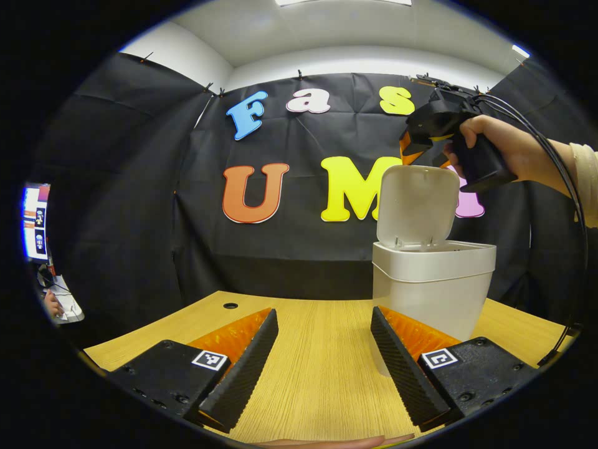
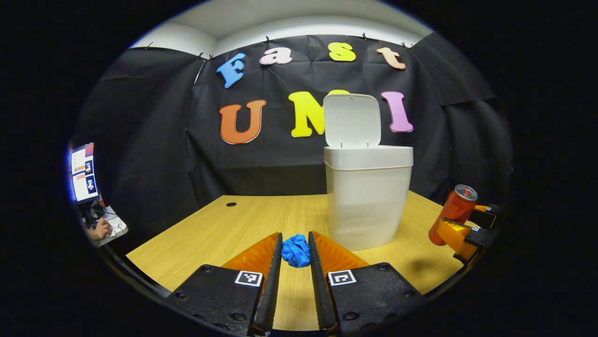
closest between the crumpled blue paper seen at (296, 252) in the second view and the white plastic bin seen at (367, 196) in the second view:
The crumpled blue paper
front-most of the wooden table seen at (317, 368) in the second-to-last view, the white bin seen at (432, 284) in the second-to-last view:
The white bin
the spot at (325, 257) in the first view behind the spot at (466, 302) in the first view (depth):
0.505 metres
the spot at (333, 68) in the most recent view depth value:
0.706 metres
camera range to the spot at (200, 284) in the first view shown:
0.775 metres
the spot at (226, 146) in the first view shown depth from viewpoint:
0.836 metres
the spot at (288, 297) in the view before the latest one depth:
0.711 metres
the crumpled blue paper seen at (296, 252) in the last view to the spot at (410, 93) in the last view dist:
1.085 metres
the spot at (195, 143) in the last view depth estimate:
0.747 metres
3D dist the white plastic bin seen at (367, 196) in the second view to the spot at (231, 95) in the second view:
0.923 metres
